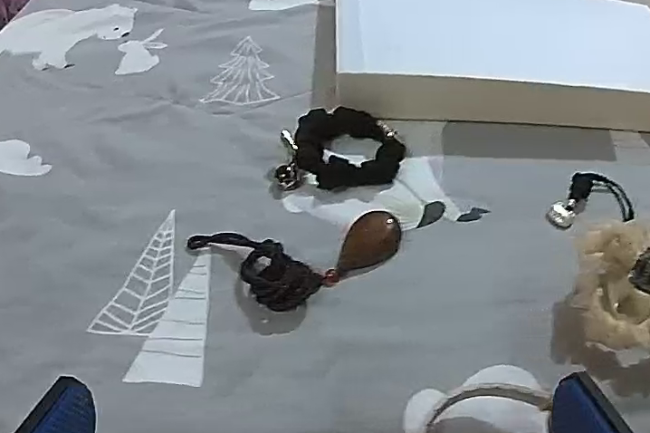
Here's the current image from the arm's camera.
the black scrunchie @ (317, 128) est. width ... 62mm
